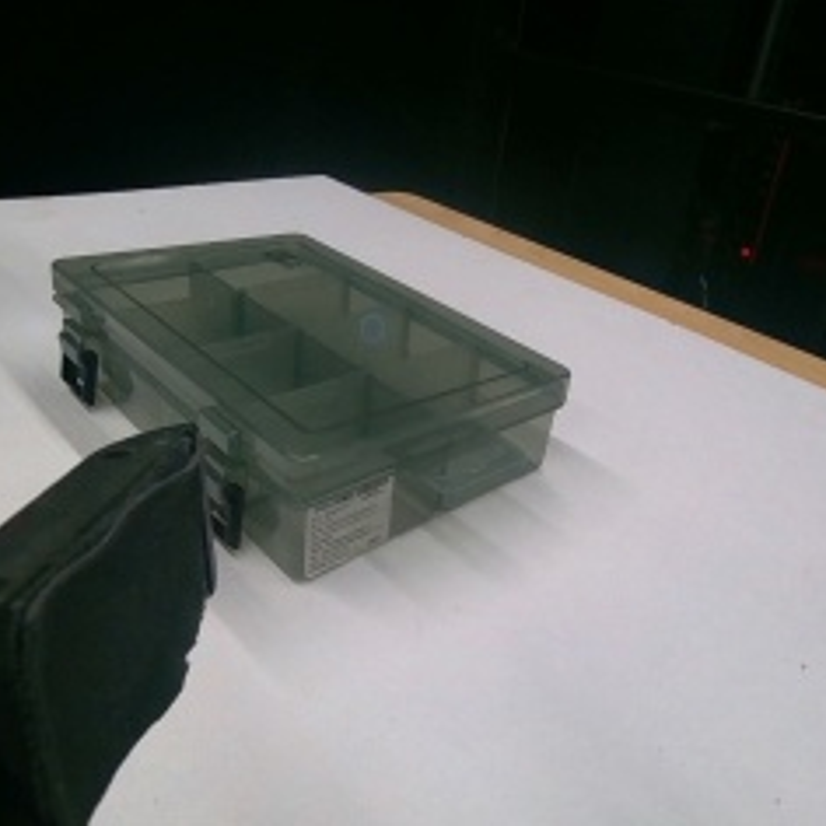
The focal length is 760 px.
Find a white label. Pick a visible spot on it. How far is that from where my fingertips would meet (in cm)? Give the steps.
Where the fingertips would meet: pixel (534, 450), depth ~ 11.2 cm
White label: pixel (348, 519), depth ~ 25.0 cm
Ahead = object depth - fingertip depth = 25.0 - 11.2 = 13.8 cm
Right of the fingertips ~ -5.0 cm
Down from the fingertips ~ 3.1 cm
Total distance = sqrt(ahead**2 + right**2 + down**2) = sqrt(13.8**2 + (-5.0)**2 + 3.1**2) = 15.0 cm
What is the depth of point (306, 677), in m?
0.217
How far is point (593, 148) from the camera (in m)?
1.590
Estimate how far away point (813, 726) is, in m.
0.222
